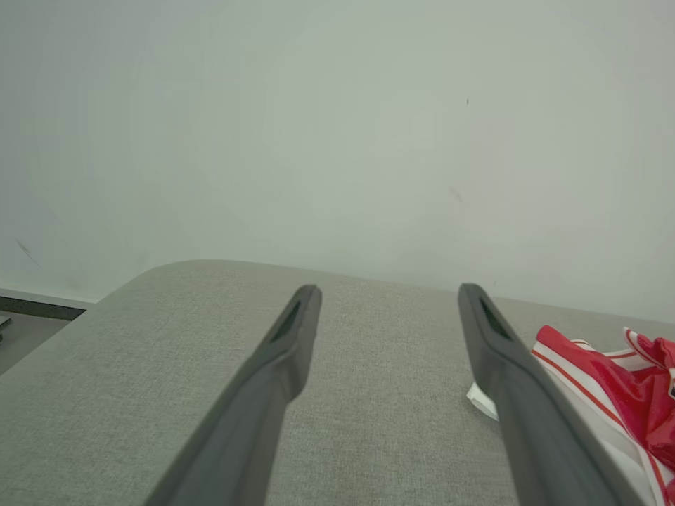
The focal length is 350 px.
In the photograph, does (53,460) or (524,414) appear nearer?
(524,414)

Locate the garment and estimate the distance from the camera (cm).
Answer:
(633,394), 22.3 cm

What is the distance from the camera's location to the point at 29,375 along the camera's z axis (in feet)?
0.921

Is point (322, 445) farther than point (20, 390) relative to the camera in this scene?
No

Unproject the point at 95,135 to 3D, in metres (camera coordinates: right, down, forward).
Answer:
(-0.435, -0.212, 0.662)

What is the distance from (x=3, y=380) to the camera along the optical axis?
27.7cm

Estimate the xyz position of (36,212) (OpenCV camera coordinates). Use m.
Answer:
(-0.604, -0.082, 0.746)

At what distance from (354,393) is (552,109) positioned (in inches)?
22.73

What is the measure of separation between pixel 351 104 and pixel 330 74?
0.057 meters

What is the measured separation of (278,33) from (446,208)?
16.18 inches

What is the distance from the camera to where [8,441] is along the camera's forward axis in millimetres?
226

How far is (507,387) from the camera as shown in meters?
0.068

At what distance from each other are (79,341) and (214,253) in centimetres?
43.0

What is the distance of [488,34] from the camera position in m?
0.517

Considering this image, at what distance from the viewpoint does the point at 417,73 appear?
554 mm

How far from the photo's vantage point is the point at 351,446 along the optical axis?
0.224 m

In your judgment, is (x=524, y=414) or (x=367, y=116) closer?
(x=524, y=414)

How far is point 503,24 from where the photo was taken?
508 mm
